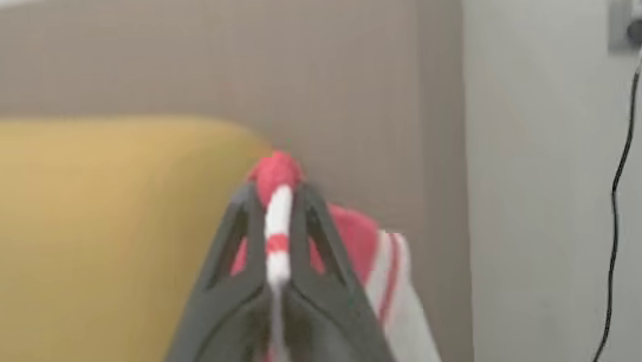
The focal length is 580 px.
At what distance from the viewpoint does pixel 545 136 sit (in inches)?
37.69

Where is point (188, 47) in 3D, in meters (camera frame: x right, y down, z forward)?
(-0.209, -0.211, 0.891)

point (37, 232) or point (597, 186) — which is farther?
point (597, 186)

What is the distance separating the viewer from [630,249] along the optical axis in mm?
954

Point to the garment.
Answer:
[396, 320]

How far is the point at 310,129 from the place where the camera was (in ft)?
2.73

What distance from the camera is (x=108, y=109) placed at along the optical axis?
99.6 centimetres

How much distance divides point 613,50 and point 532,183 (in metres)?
0.24

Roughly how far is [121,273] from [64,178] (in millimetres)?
141

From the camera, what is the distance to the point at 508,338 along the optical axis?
1073 millimetres

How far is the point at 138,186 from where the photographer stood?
0.62m

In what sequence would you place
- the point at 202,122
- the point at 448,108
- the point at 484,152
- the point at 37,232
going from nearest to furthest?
1. the point at 37,232
2. the point at 202,122
3. the point at 448,108
4. the point at 484,152

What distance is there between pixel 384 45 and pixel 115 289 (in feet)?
1.48

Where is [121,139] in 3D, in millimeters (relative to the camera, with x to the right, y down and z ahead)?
(-244, -51, 686)

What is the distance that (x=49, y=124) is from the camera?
2.675 ft

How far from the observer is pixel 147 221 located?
2.020 ft

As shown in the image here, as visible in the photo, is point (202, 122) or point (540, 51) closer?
point (202, 122)

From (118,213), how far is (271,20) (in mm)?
365
